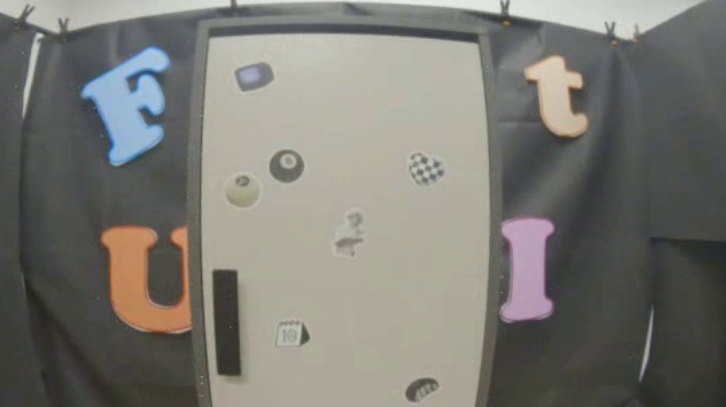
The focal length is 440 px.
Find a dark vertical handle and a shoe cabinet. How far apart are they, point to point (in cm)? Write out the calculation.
Dark vertical handle: pixel (225, 323), depth ~ 52.9 cm
Shoe cabinet: pixel (346, 273), depth ~ 52.9 cm
Difference across the image ~ 16.4 cm
Depth difference = 52.9 - 52.9 = 0.0 cm
Distance = sqrt(difference across the image**2 + depth difference**2) = sqrt(16.4**2 + 0.0**2) = 16.4 cm
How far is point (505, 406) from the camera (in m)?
1.142
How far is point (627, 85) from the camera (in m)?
1.024
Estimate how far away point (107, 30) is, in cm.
106.1
